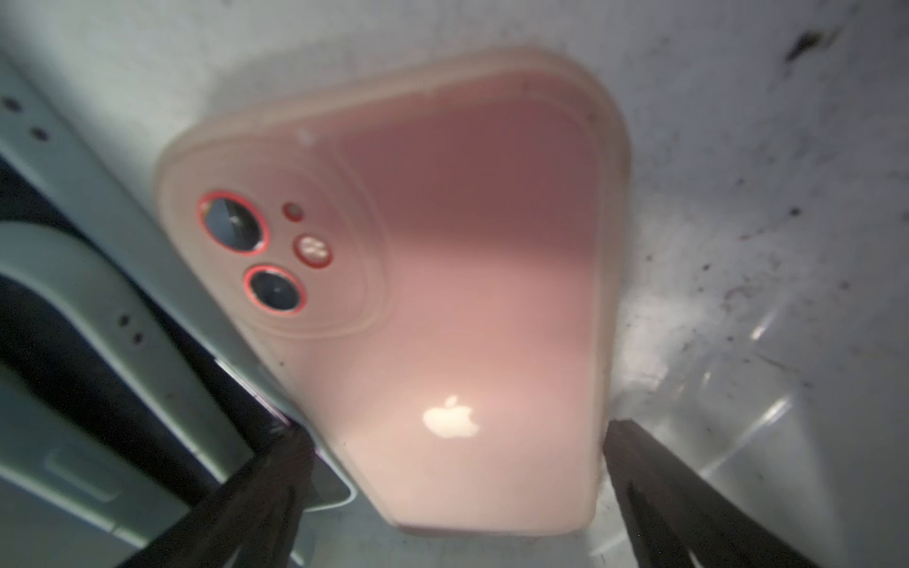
Centering the tool tip on the pink-cased phone calls for a sideways translation of 0.010 m to the left.
